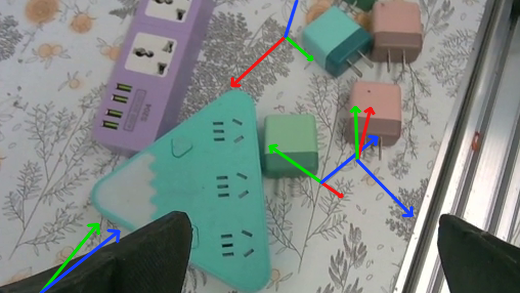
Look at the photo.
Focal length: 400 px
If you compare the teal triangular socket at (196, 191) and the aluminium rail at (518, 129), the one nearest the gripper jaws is the teal triangular socket.
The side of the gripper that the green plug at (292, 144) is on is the left.
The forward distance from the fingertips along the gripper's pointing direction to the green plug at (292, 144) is 13 centimetres.
